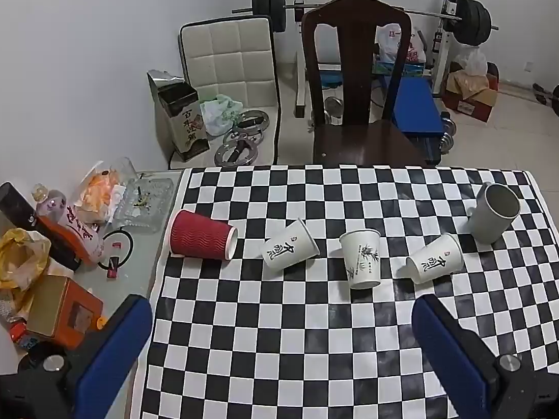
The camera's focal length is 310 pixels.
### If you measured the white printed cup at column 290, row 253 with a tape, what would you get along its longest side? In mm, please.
89

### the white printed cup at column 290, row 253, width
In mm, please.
59

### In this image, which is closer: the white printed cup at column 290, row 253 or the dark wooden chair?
white printed cup

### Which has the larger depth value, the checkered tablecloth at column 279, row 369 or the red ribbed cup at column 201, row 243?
red ribbed cup

